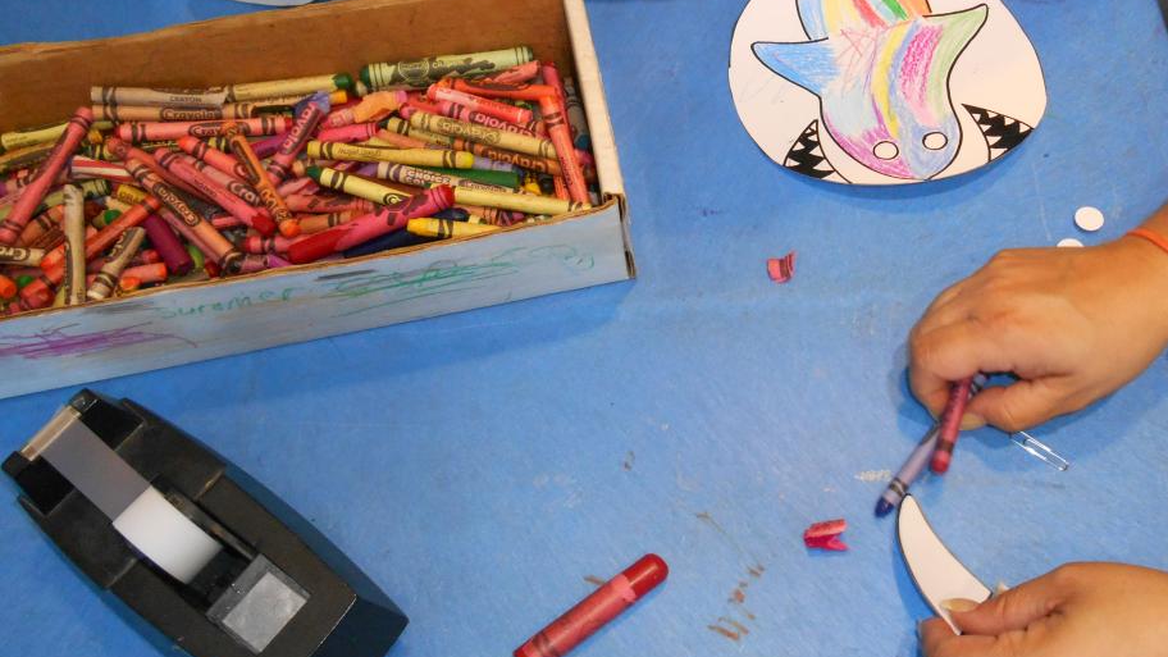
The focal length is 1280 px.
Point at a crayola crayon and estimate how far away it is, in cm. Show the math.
Position in the image: (441, 67)
Edge pixels: (359, 78), (532, 55)
Apparent size = √((532 - 359)² + (78 - 55)²) = 175 px
Real size ≈ 9.0 cm
Depth = focal length · real size / apparent size = 1280 · 9.0 / 175 = 65.8 cm
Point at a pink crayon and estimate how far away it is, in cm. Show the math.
Position in the image: (202, 128)
Edge pixels: (117, 133), (291, 124)
Apparent size = √((291 - 117)² + (133 - 124)²) = 174 px
Real size ≈ 8.7 cm
Depth = focal length · real size / apparent size = 1280 · 8.7 / 174 = 64.0 cm
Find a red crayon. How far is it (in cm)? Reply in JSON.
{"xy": [592, 612], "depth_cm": 55.1}
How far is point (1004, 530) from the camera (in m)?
0.576
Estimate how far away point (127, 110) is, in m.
0.637
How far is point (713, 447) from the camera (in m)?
0.591
